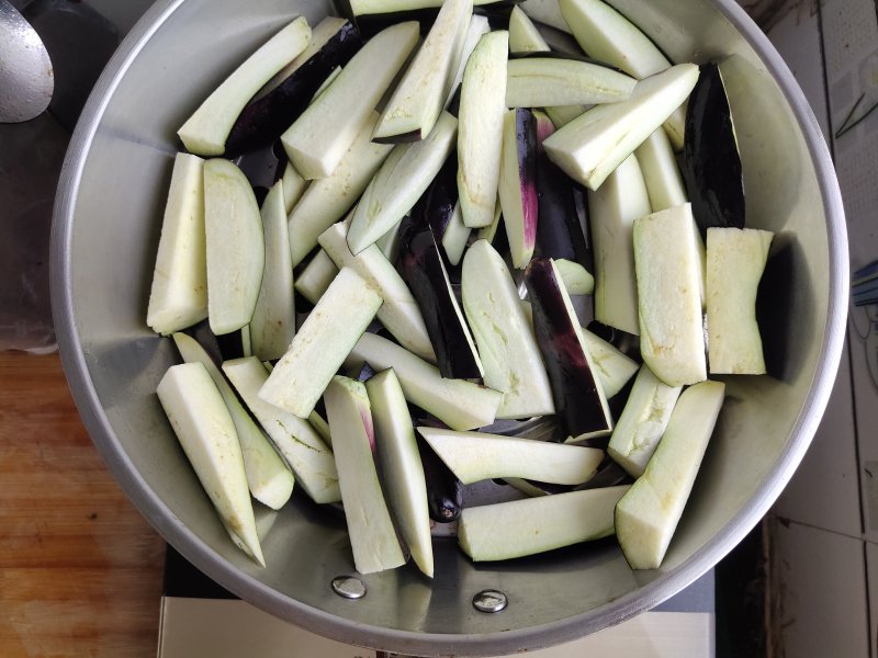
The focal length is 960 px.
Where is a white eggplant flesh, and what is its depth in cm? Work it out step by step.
Position in the image: (210, 446)
Opposite edges: (177, 365), (262, 565)
Size in the image = √((262 - 177)² + (565 - 365)²) = 217 px
Actual size ≈ 8.3 cm
Distance = focal length × actual size / size in the image = 960 × 8.3 / 217 = 36.7 cm
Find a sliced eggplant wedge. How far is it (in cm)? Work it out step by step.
Position in the image: (401, 466)
Opposite edges: (381, 374), (429, 576)
Size in the image = √((429 - 381)² + (576 - 374)²) = 208 px
Actual size ≈ 8.1 cm
Distance = focal length × actual size / size in the image = 960 × 8.1 / 208 = 37.4 cm
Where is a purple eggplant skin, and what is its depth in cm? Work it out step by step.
Position in the image: (562, 353)
Opposite edges: (533, 259), (588, 432)
Size in the image = √((588 - 533)² + (432 - 259)²) = 182 px
Actual size ≈ 7.1 cm
Distance = focal length × actual size / size in the image = 960 × 7.1 / 182 = 37.5 cm
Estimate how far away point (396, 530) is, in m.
0.366
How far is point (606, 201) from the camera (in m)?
0.397
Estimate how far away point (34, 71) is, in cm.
38.1
